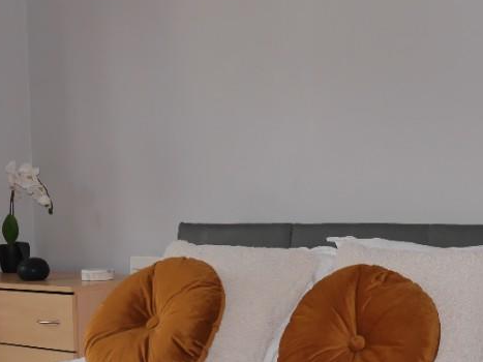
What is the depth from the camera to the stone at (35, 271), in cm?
372.4
